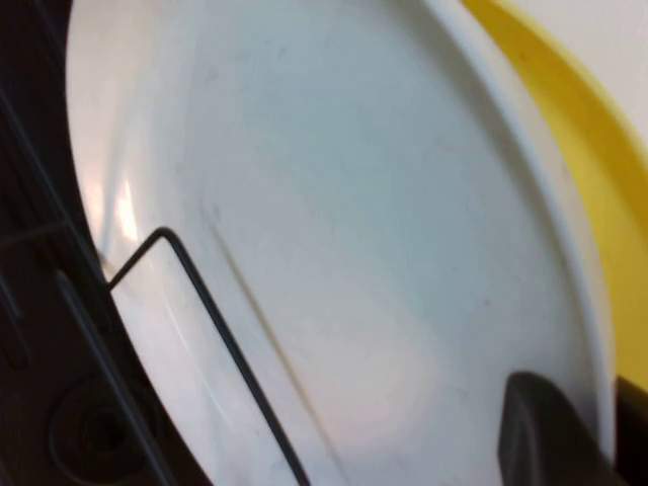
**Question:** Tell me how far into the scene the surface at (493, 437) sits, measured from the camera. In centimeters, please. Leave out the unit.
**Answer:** 14.2

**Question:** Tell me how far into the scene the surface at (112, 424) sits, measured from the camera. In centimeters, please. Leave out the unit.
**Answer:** 24.8

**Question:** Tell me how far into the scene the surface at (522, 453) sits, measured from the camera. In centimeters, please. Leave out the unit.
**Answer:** 9.8

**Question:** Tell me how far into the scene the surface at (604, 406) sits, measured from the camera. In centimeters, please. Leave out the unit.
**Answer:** 10.3

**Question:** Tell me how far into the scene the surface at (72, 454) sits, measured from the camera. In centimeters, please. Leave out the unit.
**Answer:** 23.8

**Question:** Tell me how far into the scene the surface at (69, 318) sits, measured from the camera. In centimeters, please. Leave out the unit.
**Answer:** 25.3

